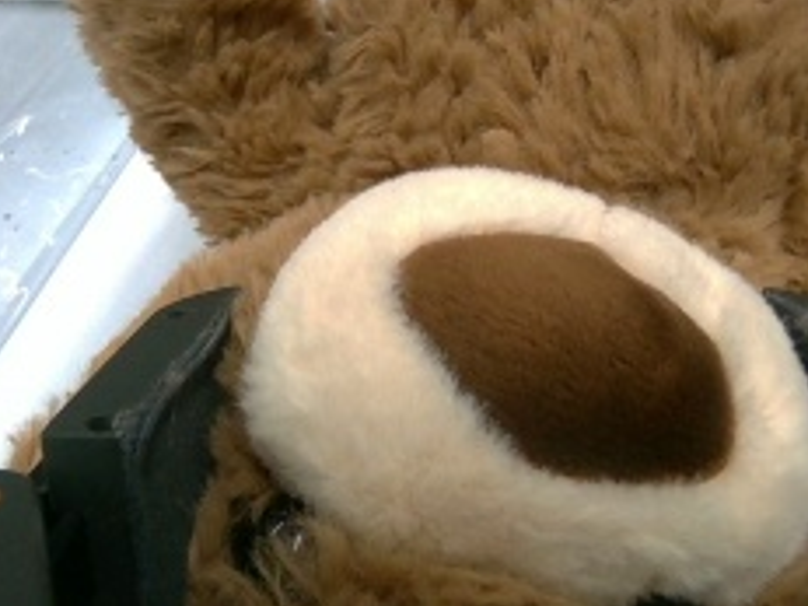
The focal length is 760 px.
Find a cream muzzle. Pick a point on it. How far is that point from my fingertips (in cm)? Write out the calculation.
Where the fingertips would meet: at (498, 338), depth ≈ 11.4 cm
Cream muzzle: at (365, 415), depth ≈ 7.8 cm
Forward = object depth − fingertip depth = 7.8 − 11.4 = -3.6 cm
Right of the fingertips ≈ -1.7 cm
Down from the fingertips ≈ 0.6 cm
Straight-line distance = √(forward² + right² + down²) = √((-3.6)² + (-1.7)² + 0.6²) = 4.0 cm
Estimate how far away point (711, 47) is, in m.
0.129
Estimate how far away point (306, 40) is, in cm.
15.1
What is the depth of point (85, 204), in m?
0.258
